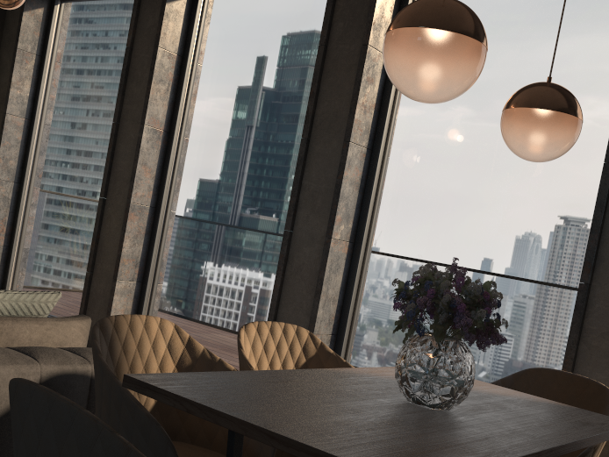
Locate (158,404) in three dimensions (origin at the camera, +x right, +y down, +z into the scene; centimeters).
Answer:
(-45, 54, 235)

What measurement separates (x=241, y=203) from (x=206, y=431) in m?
3.39

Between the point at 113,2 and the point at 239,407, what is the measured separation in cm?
590

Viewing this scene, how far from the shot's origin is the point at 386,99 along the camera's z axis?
497 cm

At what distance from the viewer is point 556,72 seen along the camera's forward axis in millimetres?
4369

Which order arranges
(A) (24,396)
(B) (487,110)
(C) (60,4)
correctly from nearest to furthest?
(A) (24,396) → (B) (487,110) → (C) (60,4)

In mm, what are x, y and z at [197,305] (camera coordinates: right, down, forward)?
(-807, 581, 5790)

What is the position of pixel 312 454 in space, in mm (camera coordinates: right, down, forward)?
(16, 421, 1418)

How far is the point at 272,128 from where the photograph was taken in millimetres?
5564

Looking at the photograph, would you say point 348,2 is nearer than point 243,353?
No

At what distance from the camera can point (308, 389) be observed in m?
1.99

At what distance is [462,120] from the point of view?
468 cm

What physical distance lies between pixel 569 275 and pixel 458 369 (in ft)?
7.90

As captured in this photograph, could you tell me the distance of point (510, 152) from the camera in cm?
447

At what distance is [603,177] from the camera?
3.84 m

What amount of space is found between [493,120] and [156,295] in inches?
116

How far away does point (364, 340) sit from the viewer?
4.88 m

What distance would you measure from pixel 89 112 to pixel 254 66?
188cm

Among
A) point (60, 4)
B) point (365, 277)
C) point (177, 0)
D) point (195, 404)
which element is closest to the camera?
point (195, 404)

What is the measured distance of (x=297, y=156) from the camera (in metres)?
5.01

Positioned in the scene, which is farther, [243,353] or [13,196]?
[13,196]

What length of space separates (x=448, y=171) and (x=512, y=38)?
2.75ft

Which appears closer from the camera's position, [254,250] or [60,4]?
[254,250]
